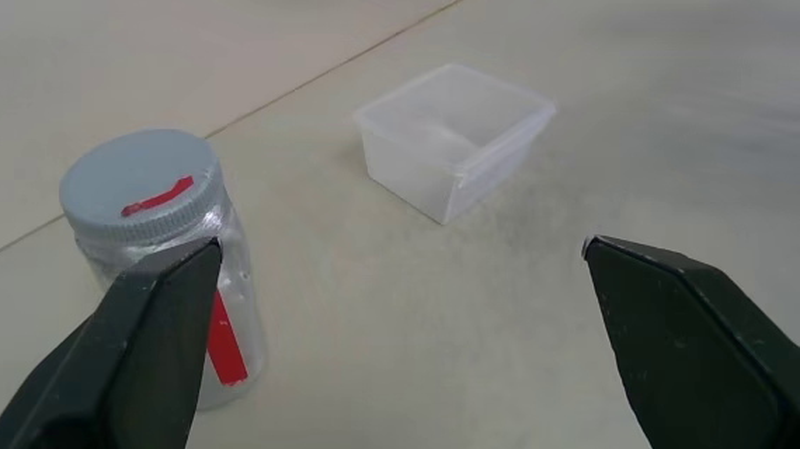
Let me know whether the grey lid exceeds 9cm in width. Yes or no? No.
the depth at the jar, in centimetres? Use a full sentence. The estimated depth of the jar from the camera is 15.6cm.
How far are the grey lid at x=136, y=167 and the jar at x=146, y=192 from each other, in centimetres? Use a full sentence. The segment joining the grey lid at x=136, y=167 and the jar at x=146, y=192 has a length of 1.2cm.
